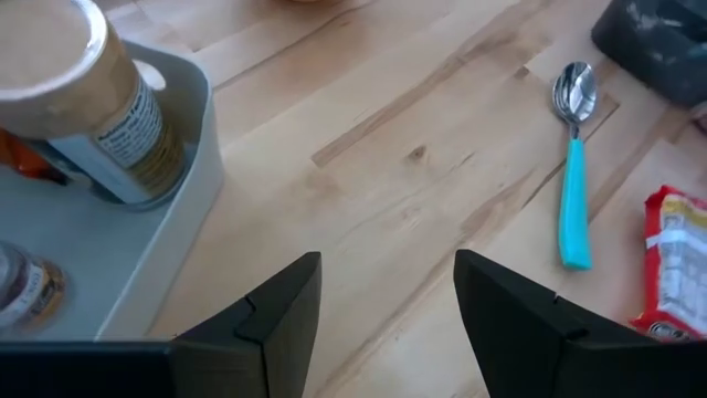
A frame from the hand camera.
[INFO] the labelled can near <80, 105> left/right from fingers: left: 11.7 cm
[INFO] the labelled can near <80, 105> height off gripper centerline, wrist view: up: 4.4 cm
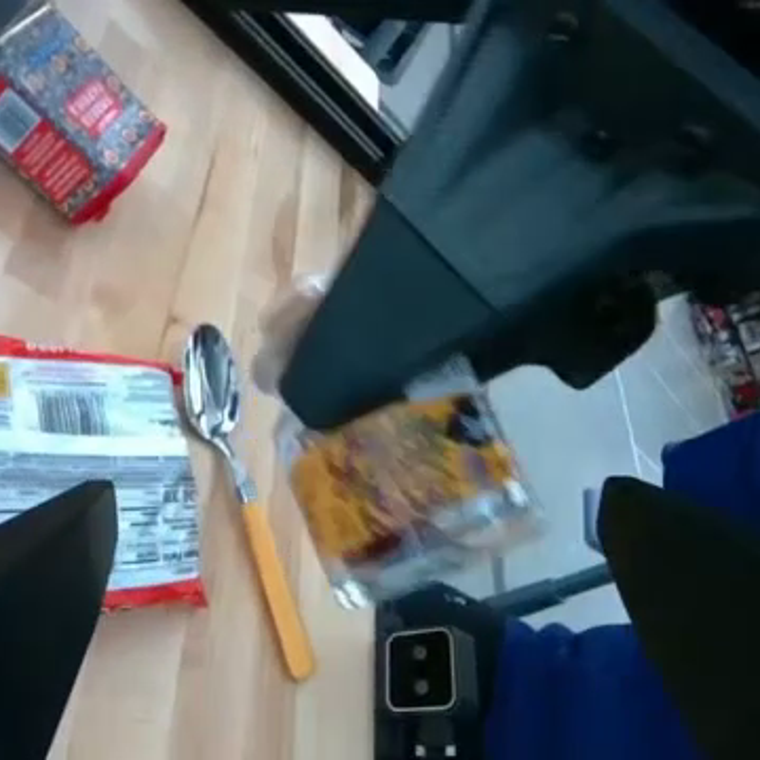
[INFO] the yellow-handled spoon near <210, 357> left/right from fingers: left: 5.8 cm
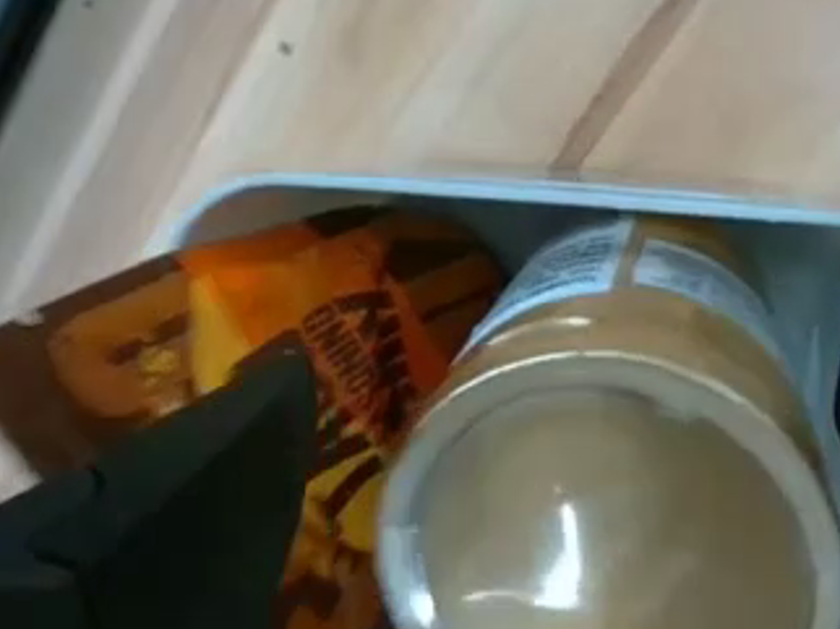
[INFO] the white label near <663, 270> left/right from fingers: right: 1.4 cm
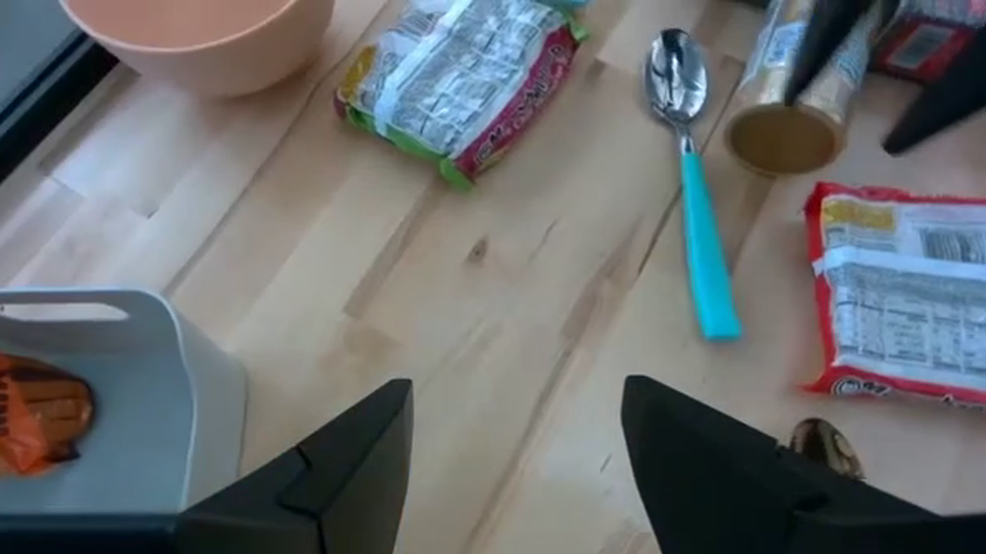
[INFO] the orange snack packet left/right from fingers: left: 21.9 cm
